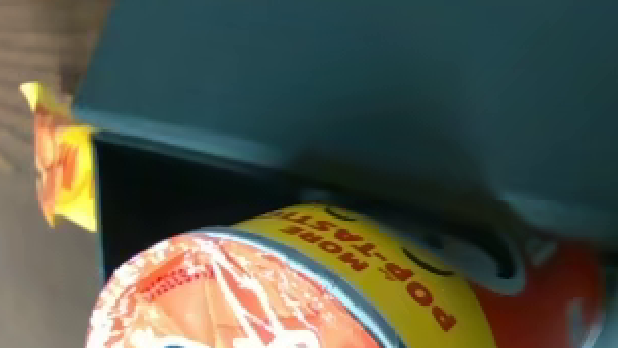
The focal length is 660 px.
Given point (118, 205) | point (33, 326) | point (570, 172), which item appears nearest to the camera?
point (570, 172)

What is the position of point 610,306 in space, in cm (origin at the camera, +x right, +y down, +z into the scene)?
(7.4, 3.2, 15.7)

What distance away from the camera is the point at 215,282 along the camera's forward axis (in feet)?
0.339

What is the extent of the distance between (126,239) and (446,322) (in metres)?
0.091

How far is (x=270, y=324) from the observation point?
3.85 inches

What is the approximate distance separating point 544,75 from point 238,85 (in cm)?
5.6

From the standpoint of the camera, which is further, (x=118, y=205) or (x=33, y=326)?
(x=33, y=326)

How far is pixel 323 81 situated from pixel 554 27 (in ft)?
0.124

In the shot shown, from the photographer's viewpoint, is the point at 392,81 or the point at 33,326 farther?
the point at 33,326

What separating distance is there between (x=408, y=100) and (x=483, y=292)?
0.035m

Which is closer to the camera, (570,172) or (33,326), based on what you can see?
(570,172)

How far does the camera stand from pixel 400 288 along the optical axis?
0.320 feet

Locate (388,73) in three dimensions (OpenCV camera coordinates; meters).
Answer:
(0.012, -0.015, 0.104)

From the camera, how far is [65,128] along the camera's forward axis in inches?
10.50

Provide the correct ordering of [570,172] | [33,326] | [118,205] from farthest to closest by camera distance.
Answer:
[33,326]
[118,205]
[570,172]

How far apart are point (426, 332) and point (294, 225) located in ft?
0.092

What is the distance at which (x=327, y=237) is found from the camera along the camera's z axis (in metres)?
0.104

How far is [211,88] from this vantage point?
12.7 cm

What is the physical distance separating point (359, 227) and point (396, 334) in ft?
0.078

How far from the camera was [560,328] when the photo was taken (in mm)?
125

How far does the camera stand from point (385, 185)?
0.102 m

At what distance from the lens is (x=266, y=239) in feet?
0.332

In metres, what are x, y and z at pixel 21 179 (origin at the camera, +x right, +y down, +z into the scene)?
(-0.152, 0.003, 0.347)
